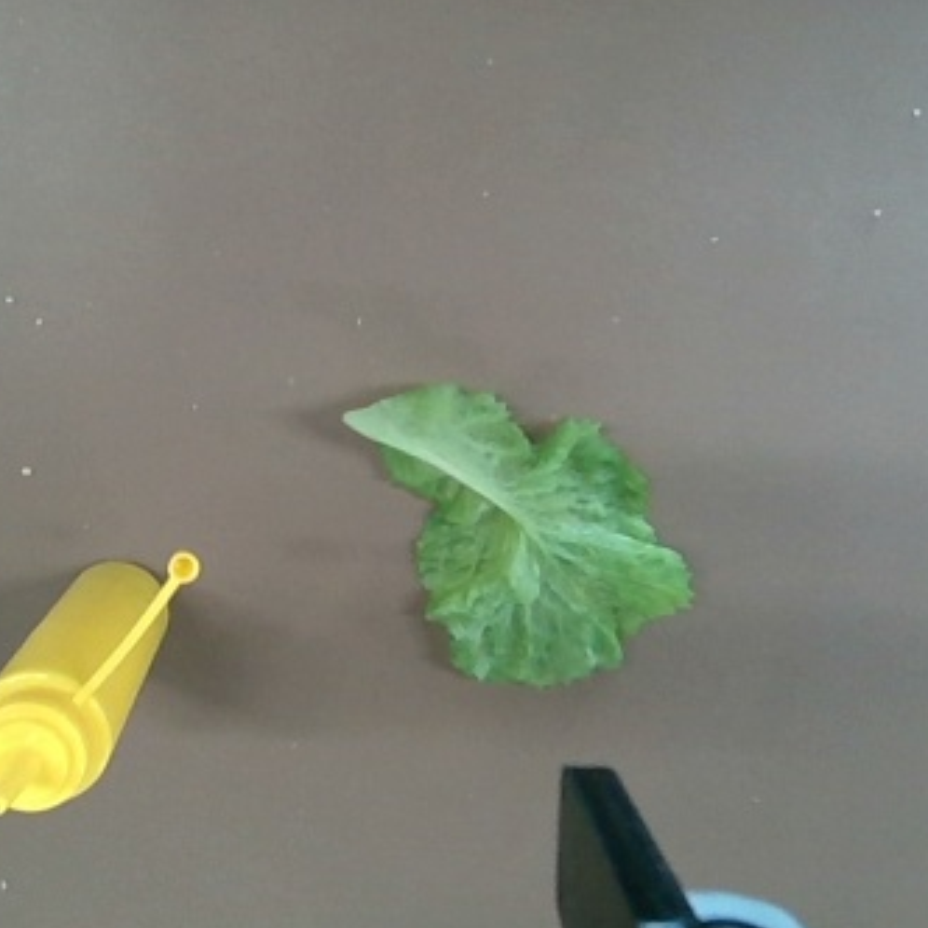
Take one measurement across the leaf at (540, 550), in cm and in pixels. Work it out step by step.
Actual span ≈ 13.9 cm
Edge pixels: (473, 393), (593, 673)
Span in the image = √((593 − 473)² + (673 − 393)²) = 305 px
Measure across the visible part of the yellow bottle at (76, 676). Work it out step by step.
Actual span ≈ 4.3 cm
Edge pixels: (21, 650), (132, 703)
Span in the image = √((132 − 21)² + (703 − 650)²) = 123 px
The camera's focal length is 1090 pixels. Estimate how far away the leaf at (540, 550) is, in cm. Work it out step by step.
Depth = focal length × actual span / span in the image = 1090 × 13.9 / 305 = 49.7 cm
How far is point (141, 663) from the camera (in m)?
0.418
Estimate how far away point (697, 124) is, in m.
0.468
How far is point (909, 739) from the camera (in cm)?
50.3
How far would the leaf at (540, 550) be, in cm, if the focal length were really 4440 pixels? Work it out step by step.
Depth = focal length × actual span / span in the image = 4440 × 13.9 / 305 = 202.3 cm
